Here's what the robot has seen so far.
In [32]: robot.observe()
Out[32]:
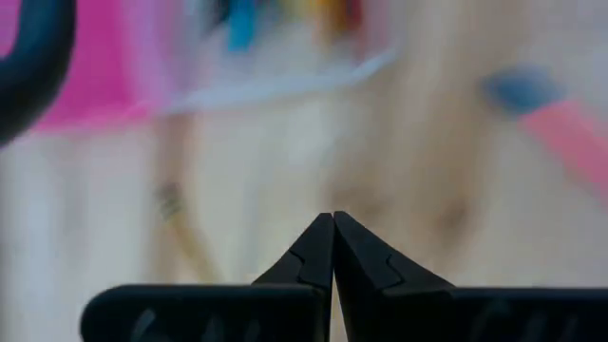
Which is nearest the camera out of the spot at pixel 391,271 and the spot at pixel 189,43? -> the spot at pixel 391,271
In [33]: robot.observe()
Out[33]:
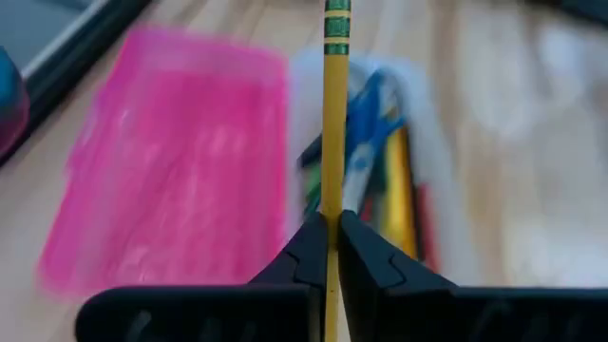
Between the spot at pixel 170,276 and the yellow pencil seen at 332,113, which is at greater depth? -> the spot at pixel 170,276
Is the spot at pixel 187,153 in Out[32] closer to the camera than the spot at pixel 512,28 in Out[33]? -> yep
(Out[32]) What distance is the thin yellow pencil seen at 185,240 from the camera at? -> 218 mm
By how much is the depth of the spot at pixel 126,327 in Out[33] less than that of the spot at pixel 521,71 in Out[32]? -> 110 mm
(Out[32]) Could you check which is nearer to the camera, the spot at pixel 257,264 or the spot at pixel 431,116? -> the spot at pixel 431,116
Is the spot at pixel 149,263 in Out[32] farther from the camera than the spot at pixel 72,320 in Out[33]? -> yep
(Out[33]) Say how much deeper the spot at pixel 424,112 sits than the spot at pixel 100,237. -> 127 mm
